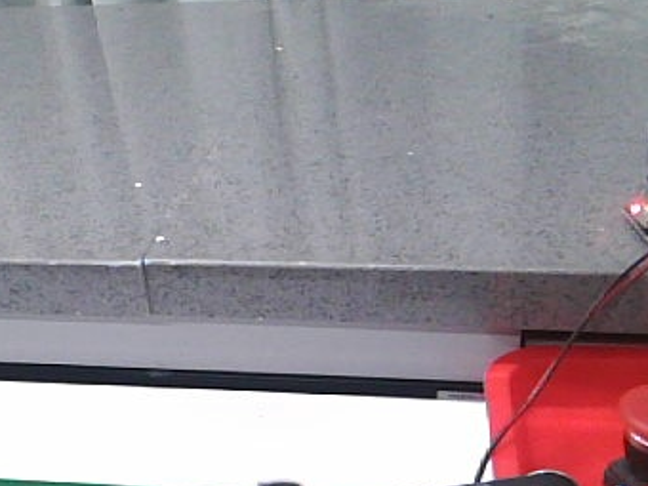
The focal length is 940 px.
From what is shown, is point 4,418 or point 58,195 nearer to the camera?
point 4,418

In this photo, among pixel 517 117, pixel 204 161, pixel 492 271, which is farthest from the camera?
pixel 517 117

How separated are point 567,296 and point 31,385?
33.9 centimetres

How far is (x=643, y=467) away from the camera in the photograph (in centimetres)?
43.7

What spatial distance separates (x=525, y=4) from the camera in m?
0.996

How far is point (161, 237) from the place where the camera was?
0.569 meters

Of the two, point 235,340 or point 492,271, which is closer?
point 492,271

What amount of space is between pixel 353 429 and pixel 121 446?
0.138 metres

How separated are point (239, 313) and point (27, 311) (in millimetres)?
135

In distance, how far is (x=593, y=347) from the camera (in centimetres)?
54.1

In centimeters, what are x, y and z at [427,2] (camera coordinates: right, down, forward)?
(10.8, -25.2, 102.5)

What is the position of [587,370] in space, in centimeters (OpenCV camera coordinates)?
(14.9, 7.3, 54.6)

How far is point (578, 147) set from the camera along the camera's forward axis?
0.661 meters

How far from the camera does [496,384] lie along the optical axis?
21.06 inches

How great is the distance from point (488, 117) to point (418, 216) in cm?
17.4

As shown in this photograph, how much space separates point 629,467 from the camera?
1.460 feet

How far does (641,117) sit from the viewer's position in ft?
2.315

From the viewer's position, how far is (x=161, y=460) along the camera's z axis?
1.744 ft

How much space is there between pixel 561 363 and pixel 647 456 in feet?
0.351

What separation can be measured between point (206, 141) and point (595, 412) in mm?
338

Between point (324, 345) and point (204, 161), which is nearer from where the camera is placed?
point (324, 345)

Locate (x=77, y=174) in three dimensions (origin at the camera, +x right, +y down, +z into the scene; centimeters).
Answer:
(-17.6, -4.9, 66.2)

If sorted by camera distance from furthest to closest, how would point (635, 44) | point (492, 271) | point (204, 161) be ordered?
point (635, 44)
point (204, 161)
point (492, 271)
